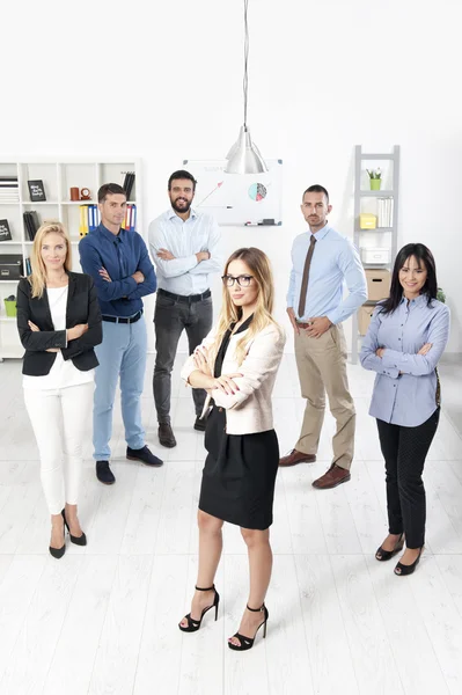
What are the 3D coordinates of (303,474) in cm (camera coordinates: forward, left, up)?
(471, -44, -77)

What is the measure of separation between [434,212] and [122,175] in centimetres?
296

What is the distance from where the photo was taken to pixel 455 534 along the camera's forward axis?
3988mm

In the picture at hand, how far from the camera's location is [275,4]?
6.86 metres

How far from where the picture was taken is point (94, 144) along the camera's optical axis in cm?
717

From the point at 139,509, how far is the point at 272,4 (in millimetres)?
4788

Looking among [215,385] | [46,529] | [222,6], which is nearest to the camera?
[215,385]

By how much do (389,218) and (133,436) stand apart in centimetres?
356

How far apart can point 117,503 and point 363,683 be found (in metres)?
1.87

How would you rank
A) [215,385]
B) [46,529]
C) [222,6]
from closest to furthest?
[215,385] → [46,529] → [222,6]

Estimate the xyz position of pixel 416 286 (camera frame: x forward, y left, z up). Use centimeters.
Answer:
(339, -81, 27)

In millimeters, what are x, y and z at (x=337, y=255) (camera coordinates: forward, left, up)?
(4355, -599, 518)

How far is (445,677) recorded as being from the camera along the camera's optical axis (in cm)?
294

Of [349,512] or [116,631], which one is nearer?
[116,631]

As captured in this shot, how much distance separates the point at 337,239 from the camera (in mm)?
4387

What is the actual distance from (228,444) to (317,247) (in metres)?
1.83

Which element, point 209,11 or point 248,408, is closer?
point 248,408

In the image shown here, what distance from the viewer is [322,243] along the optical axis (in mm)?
4426

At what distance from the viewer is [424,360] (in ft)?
11.1

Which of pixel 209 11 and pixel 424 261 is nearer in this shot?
pixel 424 261

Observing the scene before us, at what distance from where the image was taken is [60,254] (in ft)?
11.8

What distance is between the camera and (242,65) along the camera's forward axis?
6.98 meters

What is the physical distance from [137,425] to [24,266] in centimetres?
311
